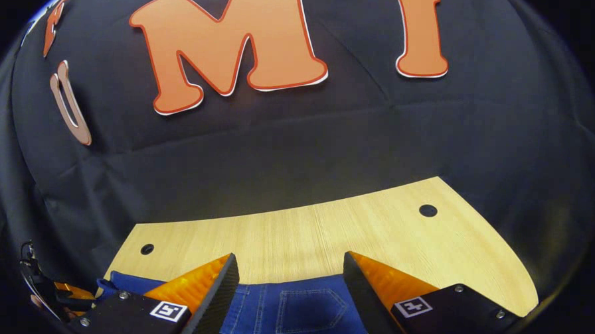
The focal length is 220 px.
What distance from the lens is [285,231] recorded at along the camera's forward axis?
532 millimetres

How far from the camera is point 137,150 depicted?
1.353ft

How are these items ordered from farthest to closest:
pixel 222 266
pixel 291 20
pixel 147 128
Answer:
pixel 147 128 → pixel 291 20 → pixel 222 266

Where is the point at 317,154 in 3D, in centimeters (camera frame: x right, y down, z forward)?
(4.6, -3.4, 48.8)

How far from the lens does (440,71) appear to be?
37.0cm

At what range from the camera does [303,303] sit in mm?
316

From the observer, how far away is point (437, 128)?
483 mm

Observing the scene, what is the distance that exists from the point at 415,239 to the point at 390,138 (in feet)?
0.945

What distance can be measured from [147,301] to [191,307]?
23 millimetres

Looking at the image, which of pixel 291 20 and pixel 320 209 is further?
pixel 320 209

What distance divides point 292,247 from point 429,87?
0.549m

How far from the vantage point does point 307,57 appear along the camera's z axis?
0.337 m

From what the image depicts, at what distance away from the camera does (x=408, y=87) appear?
39.7 cm

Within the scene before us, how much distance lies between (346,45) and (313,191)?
0.418 meters

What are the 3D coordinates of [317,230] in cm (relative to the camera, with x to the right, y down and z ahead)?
(5.2, 18.6, 51.9)

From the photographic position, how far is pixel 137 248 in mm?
492

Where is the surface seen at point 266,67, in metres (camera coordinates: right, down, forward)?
(-0.053, -0.203, 0.341)

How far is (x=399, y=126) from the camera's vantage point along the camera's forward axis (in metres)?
0.465

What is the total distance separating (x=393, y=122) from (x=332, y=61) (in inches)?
8.67

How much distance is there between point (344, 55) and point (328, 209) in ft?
1.490

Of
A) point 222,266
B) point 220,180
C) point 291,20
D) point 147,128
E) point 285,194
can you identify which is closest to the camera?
point 222,266

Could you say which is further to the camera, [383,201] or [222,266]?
[383,201]
